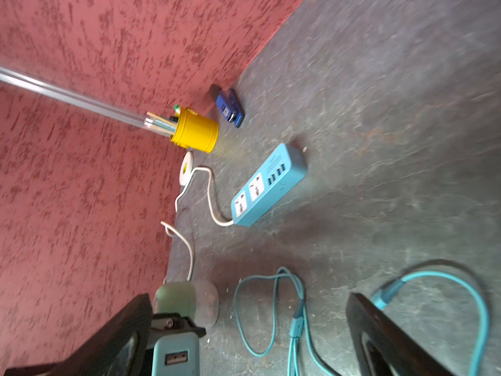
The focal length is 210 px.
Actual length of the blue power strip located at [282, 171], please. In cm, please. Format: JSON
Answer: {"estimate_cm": 15.7}
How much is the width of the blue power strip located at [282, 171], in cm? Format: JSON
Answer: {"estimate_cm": 5.6}
